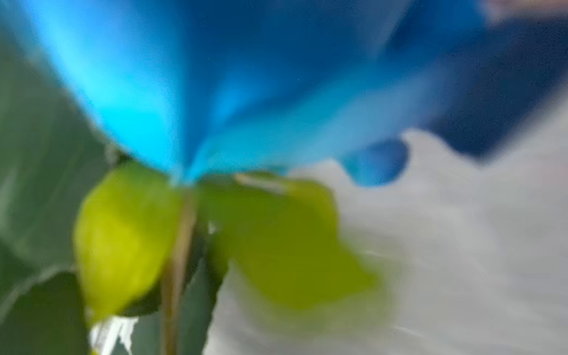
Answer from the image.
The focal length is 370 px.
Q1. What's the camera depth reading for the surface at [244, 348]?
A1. Approximately 13.3 centimeters

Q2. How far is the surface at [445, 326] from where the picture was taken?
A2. Approximately 12.4 centimeters

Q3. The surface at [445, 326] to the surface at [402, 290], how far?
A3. Approximately 1.4 centimeters

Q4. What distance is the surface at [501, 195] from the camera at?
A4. Approximately 13.3 centimeters

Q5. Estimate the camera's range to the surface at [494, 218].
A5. Approximately 13.1 centimeters

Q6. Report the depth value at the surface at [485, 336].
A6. Approximately 12.2 centimeters

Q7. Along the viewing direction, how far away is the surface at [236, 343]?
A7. Approximately 13.4 centimeters

